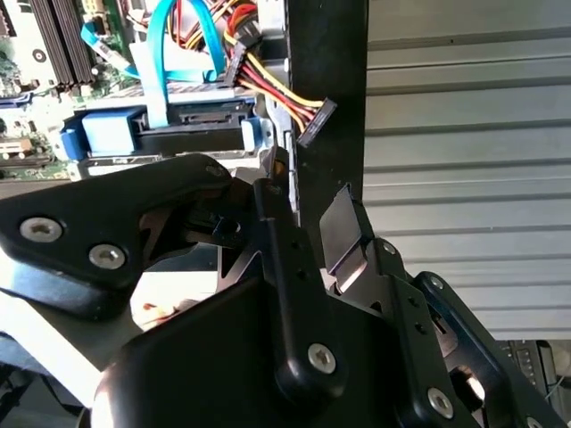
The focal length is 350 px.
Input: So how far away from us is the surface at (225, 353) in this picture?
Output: 0.065 m.
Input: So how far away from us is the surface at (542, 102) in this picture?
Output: 0.327 m.
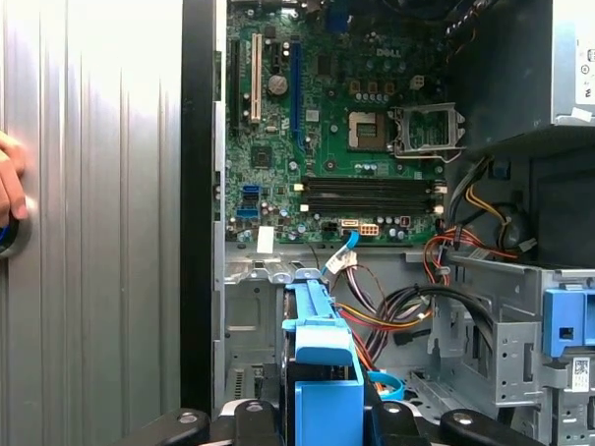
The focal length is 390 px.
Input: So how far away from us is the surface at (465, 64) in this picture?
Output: 0.398 m.
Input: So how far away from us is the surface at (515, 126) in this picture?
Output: 0.321 m.
